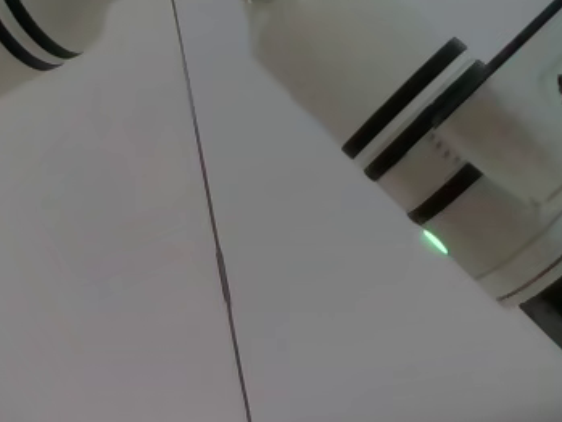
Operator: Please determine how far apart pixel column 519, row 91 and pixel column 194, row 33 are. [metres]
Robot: 0.509
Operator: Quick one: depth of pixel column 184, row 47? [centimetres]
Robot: 81.0
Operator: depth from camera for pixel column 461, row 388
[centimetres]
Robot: 86.9
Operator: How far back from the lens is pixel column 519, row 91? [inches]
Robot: 13.2
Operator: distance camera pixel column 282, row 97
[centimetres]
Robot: 82.6
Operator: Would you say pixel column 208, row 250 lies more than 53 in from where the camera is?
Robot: nope
